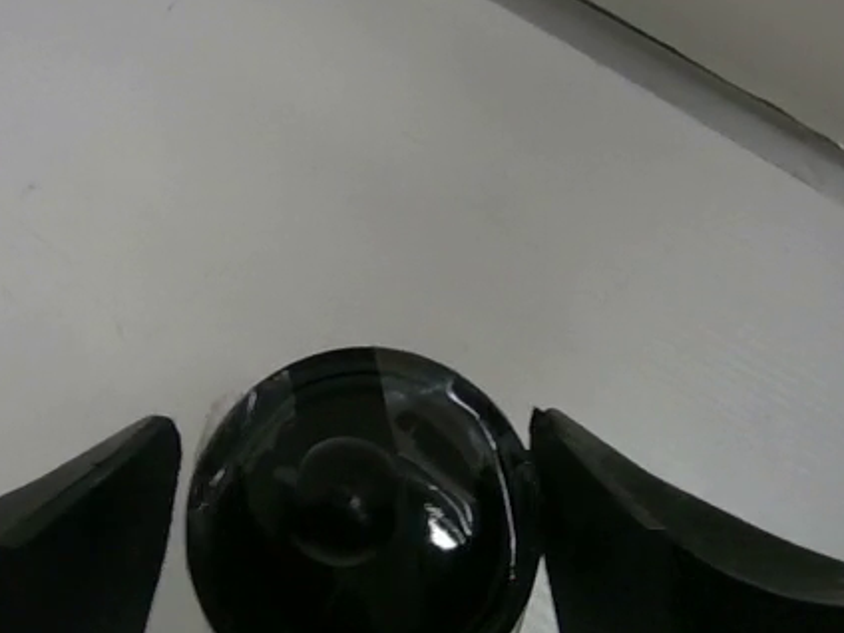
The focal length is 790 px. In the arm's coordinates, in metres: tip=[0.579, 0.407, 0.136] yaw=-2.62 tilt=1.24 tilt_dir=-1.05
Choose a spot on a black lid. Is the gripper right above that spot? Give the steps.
Black lid: pixel (361, 552)
Spot straight below the gripper: (352, 429)
Offset right in the picture ≈ 0.002 m
Offset up in the picture ≈ -0.024 m
Picture right, in the arm's axes = (cos(yaw), sin(yaw)) = (cos(-2.62), sin(-2.62)) = (-0.867, -0.498)
Picture up, in the arm's axes = (-sin(yaw), cos(yaw)) = (0.498, -0.867)
Move = offset right × picture right + offset up × picture up = 0.002 × (-0.867, -0.498) + (-0.024) × (0.498, -0.867) = (-0.014, 0.020) m
New position = tip + move = (0.579, 0.407) + (-0.014, 0.020) = (0.565, 0.427) m
Length of the move = √((-0.014)² + 0.020²) = 0.024 m
Lined up (within 0.02 m)? 0.024 ≥ 0.02, so no
